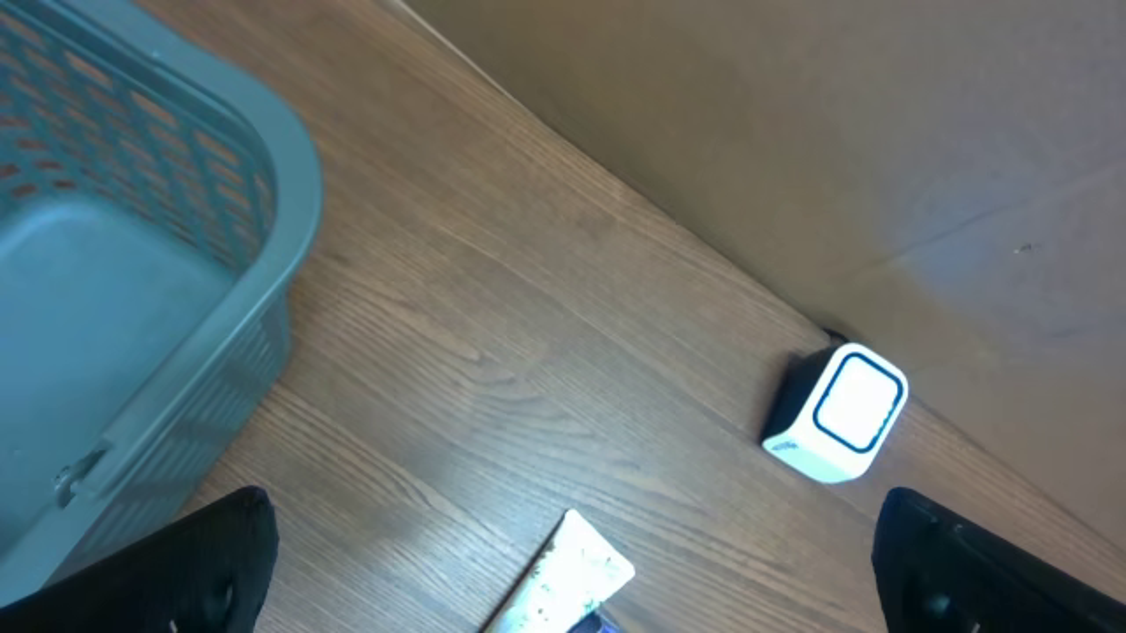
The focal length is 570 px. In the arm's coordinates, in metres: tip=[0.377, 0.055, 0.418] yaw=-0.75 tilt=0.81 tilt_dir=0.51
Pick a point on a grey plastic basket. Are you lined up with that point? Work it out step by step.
Grey plastic basket: pixel (162, 169)
Spot straight below the gripper: (404, 500)
Error right in the picture: about -0.174 m
Error up in the picture: about 0.196 m
Picture right, in the arm's axes = (cos(yaw), sin(yaw)) = (cos(-0.75), sin(-0.75)) = (0.732, -0.682)
Picture up, in the arm's axes = (-sin(yaw), cos(yaw)) = (0.682, 0.732)
Move = error right * picture right + error up * picture up = -0.174 * (0.732, -0.682) + 0.196 * (0.682, 0.732) = (0.006, 0.262) m
New position = tip + move = (0.377, 0.055) + (0.006, 0.262) = (0.383, 0.317) m
Length of the move = sqrt(0.006^2 + 0.262^2) = 0.262 m
Lined up (within 0.02 m)? 0.262 >= 0.02, so no
